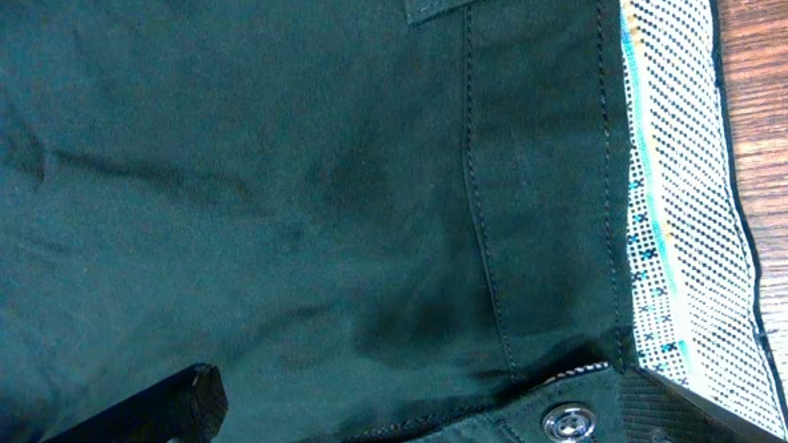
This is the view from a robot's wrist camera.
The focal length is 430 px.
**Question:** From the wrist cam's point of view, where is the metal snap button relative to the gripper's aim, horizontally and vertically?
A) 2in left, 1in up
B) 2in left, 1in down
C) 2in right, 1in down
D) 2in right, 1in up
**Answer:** C

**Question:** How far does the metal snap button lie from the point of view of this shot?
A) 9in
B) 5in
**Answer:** B

